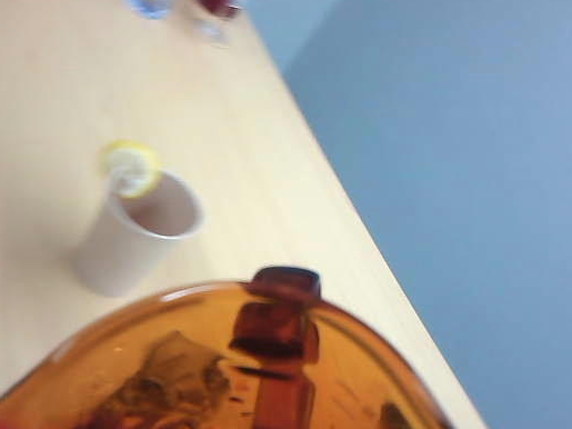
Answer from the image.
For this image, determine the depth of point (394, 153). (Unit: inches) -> Approximately 79.4 in.
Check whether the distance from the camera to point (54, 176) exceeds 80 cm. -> No.
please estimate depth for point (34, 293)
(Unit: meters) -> Depth: 0.379 m.
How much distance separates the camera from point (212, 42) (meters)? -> It's about 0.860 m away.
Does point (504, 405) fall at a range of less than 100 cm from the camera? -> No.
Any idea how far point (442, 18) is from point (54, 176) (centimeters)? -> They're about 181.4 cm apart.
